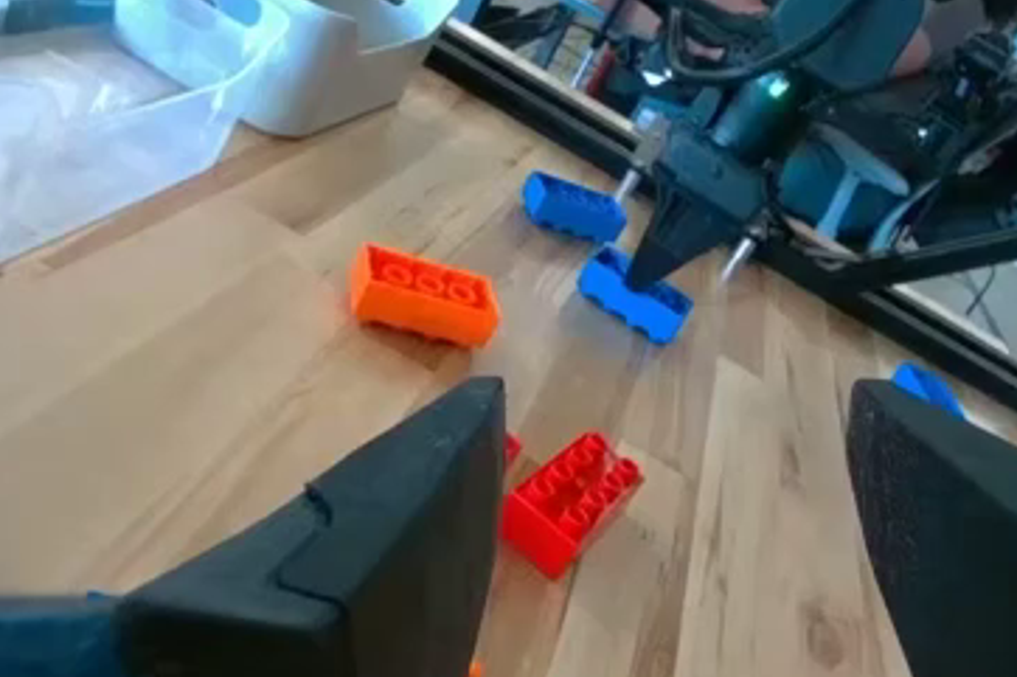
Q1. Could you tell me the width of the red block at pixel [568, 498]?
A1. About 1.3 in across.

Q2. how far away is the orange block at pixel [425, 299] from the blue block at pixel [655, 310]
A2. approx 6.6 in

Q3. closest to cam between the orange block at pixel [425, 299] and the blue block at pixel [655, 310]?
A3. The closer one is the orange block.

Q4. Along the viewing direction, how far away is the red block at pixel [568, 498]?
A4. It's about 13.5 in away.

